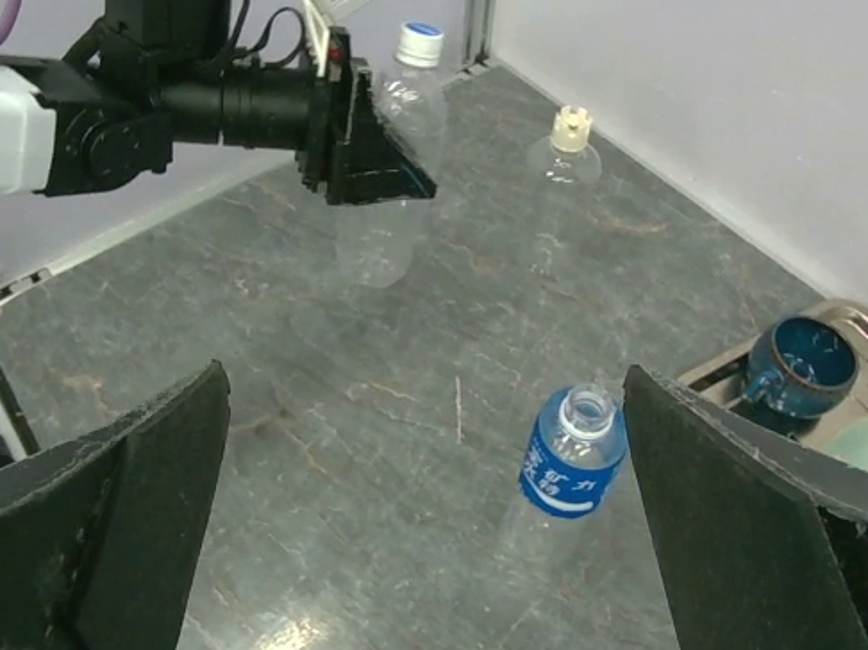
<question>If you packed items into a bag while scanning the picture left to right, would the bottle at <577, 443> go in after the tiny cap at <420, 43>?</question>
<answer>yes</answer>
<question>Going straight to the tiny cap at <420, 43> from the bottle at <577, 443>, does the wrist move toward the image's right or left side?</question>
<answer>left</answer>
